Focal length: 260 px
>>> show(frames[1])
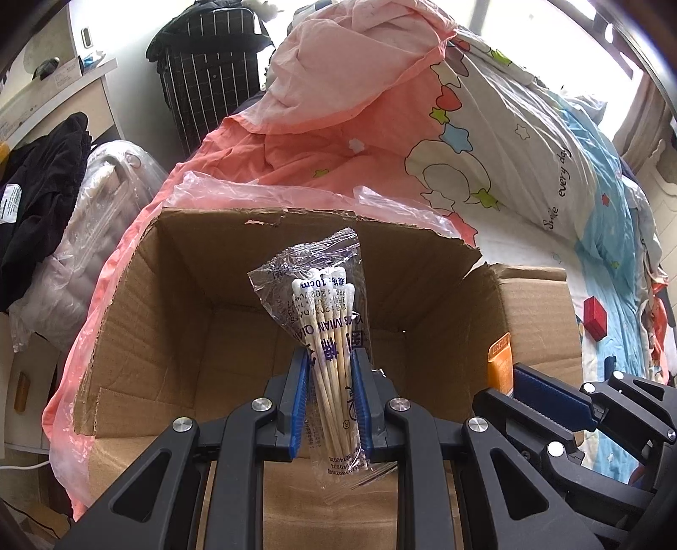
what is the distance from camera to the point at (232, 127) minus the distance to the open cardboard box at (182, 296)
about 21.4 cm
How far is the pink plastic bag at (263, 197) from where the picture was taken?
about 31.5 cm
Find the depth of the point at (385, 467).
about 11.5 cm
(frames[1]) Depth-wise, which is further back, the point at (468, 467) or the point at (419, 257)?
the point at (419, 257)
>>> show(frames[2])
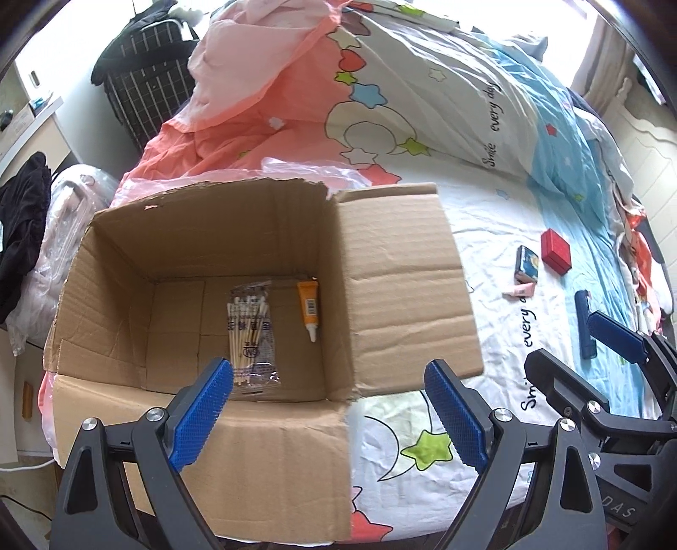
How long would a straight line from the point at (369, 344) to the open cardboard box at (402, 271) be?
about 4.9 cm
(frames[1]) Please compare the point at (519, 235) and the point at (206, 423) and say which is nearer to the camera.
the point at (206, 423)
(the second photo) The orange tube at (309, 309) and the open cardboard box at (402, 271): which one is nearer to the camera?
the open cardboard box
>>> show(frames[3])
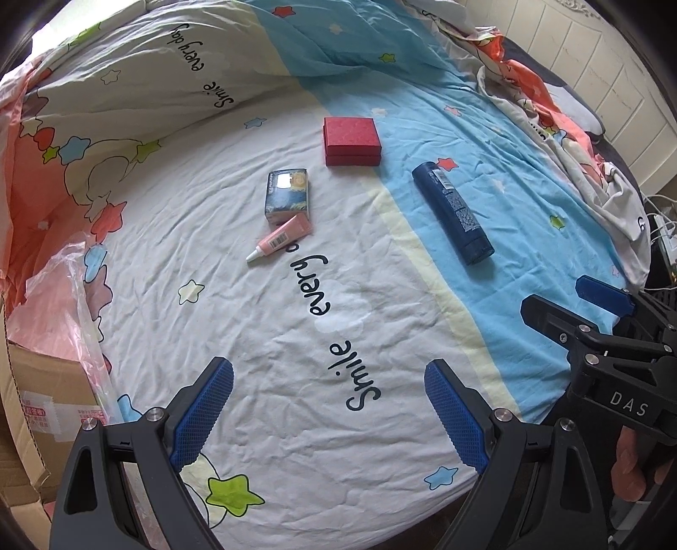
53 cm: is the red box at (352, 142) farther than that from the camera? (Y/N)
N
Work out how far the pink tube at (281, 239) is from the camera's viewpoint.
about 26.1 cm
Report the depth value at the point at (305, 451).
about 20.9 cm
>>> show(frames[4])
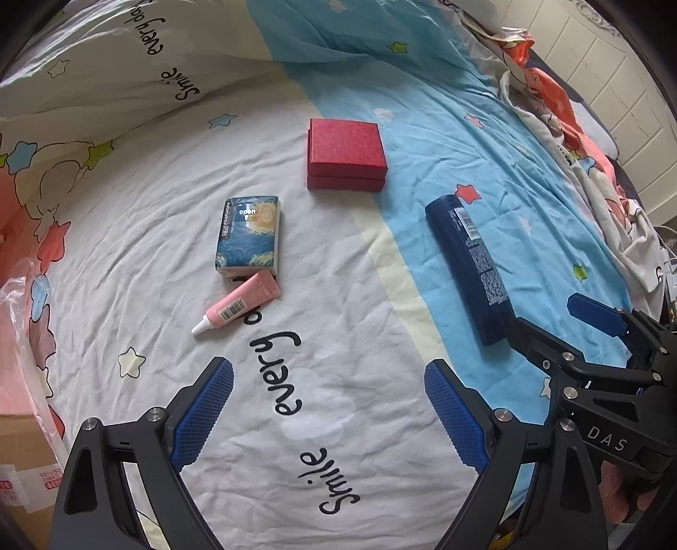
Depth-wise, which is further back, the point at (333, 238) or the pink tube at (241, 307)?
the point at (333, 238)
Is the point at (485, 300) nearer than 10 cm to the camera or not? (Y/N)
N
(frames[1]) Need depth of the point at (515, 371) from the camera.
about 9.9 cm
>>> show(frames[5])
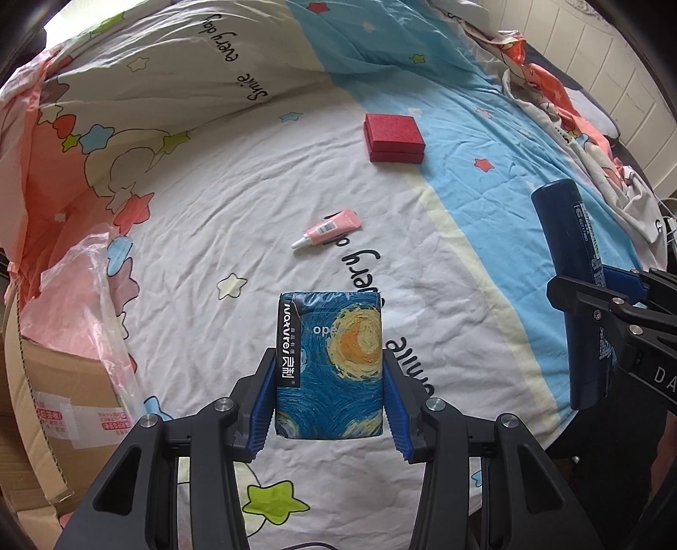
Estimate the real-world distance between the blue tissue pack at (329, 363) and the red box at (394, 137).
about 28.3 cm
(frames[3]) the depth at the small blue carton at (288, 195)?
about 26.5 cm
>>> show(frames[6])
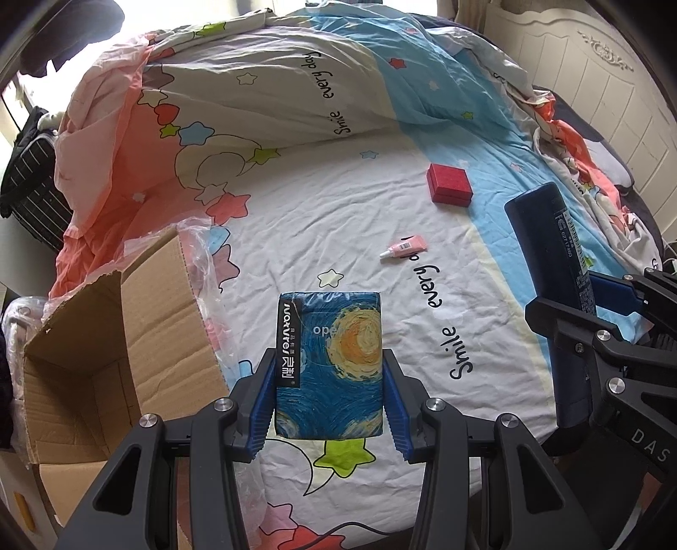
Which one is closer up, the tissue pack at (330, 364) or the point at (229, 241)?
the tissue pack at (330, 364)
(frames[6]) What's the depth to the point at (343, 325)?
about 10.5 cm
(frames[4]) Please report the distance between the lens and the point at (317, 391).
about 17.9 cm
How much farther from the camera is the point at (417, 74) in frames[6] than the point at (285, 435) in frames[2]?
25.4 cm
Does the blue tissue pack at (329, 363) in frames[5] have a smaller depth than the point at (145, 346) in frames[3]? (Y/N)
Y
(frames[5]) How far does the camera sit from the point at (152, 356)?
about 23.1 cm
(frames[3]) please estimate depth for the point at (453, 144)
about 32.7 cm
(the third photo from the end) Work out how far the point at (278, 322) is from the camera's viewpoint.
about 19.1 cm
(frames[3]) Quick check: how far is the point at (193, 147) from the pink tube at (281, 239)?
about 25.2 cm
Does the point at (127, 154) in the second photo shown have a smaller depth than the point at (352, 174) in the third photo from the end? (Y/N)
N
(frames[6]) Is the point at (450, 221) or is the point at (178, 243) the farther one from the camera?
the point at (450, 221)
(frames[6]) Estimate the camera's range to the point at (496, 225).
about 37.1 cm
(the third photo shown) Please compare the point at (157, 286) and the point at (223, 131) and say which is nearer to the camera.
the point at (157, 286)
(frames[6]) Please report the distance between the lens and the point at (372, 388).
about 9.8 cm
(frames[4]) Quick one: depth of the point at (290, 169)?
about 23.2 cm
